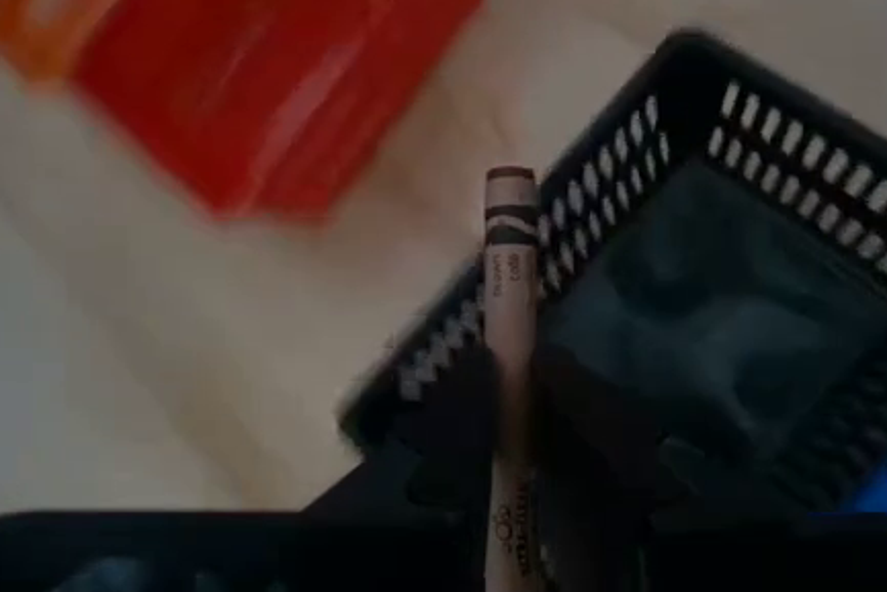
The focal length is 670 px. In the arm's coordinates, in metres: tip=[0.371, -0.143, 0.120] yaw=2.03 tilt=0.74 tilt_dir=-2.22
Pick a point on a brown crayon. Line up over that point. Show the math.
Brown crayon: pixel (507, 310)
Spot straight below the gripper: (635, 423)
Offset right in the image ~ 0.002 m
Offset up in the image ~ 0.009 m
Image right, in the arm's axes = (cos(yaw), sin(yaw)) = (cos(2.03), sin(2.03)) = (-0.443, 0.896)
Image up, in the arm's axes = (-sin(yaw), cos(yaw)) = (-0.896, -0.443)
Move = offset right * image right + offset up * image up = 0.002 * (-0.443, 0.896) + 0.009 * (-0.896, -0.443) = (-0.009, -0.002) m
Goal = tip + move = (0.371, -0.143) + (-0.009, -0.002) = (0.362, -0.145) m
Length of the move = sqrt((-0.009)**2 + (-0.002)**2) = 0.009 m
Lined up to begin with (within 0.02 m)? 0.009 < 0.02, so yes
